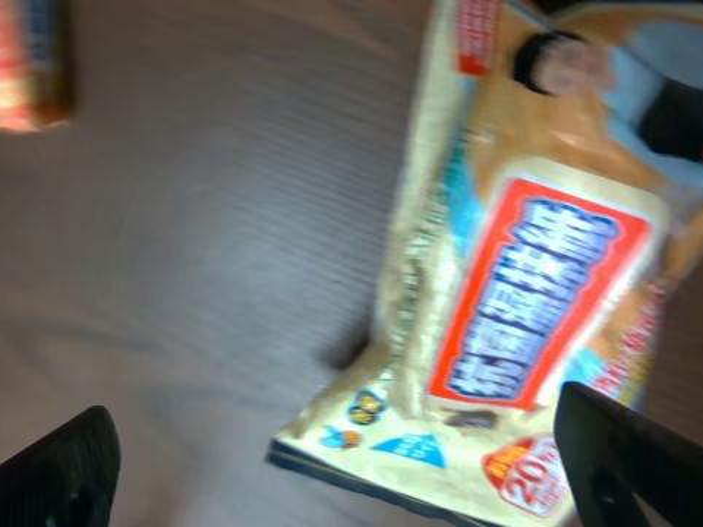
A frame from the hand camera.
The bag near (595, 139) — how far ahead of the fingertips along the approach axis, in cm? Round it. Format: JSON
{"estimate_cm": 7}
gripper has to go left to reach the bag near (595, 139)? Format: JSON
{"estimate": false}
